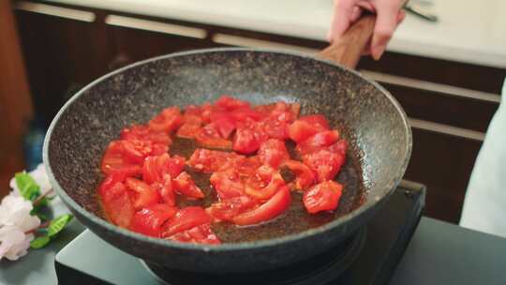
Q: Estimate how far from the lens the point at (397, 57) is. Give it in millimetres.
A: It's roughly 1068 millimetres from the lens.
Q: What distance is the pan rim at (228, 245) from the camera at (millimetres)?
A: About 542 millimetres.
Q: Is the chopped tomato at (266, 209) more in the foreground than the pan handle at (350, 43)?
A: Yes.
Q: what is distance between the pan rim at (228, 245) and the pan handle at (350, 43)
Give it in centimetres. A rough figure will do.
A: Estimated: 31 centimetres.
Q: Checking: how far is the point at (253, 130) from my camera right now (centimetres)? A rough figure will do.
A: Roughly 76 centimetres from the viewpoint.
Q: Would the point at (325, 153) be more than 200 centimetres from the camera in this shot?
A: No.
